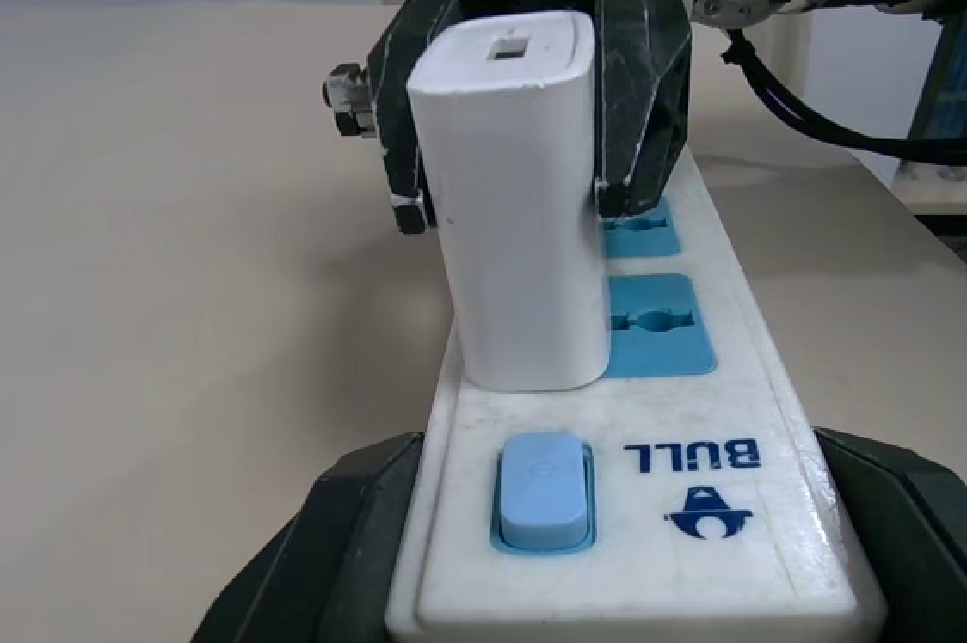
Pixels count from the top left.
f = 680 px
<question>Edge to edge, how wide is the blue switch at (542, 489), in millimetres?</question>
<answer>12 millimetres</answer>
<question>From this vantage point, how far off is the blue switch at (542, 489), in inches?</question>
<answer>3.3 inches</answer>
